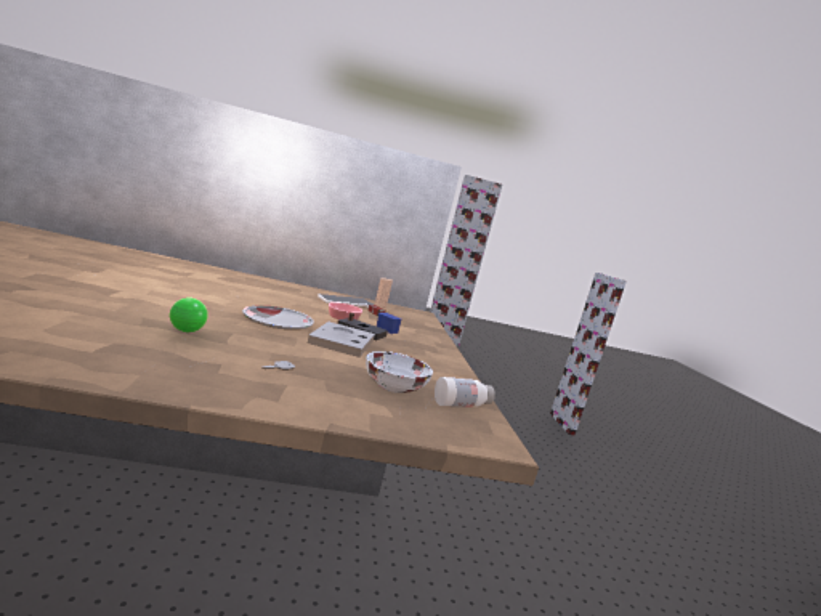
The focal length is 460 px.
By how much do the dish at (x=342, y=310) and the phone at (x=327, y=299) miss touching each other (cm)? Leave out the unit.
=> 7.8
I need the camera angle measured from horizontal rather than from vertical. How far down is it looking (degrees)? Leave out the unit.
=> 11
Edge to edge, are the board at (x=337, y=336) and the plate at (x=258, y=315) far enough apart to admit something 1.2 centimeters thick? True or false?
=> True.
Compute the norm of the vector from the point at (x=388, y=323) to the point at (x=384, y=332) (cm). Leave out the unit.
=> 5.7
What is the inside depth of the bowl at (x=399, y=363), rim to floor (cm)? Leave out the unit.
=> 3.7
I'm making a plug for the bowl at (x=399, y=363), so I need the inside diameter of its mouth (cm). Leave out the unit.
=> 10.1
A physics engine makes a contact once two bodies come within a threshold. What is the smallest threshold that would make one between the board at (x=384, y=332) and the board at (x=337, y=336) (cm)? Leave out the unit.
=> 1.4
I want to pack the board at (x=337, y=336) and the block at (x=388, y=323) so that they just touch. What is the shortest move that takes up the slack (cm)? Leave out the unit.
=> 9.7
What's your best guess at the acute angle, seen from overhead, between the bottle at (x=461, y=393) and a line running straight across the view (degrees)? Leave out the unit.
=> 21
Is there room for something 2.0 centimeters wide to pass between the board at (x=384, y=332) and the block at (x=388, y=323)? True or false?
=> True.
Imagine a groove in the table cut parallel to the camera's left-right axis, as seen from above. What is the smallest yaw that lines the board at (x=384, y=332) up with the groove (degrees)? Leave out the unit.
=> 22
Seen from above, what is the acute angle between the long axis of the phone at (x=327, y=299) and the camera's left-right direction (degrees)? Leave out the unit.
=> 35
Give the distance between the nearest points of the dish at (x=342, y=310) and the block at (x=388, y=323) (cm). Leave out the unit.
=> 4.3
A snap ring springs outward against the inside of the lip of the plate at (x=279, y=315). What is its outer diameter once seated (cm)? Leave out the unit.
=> 13.1
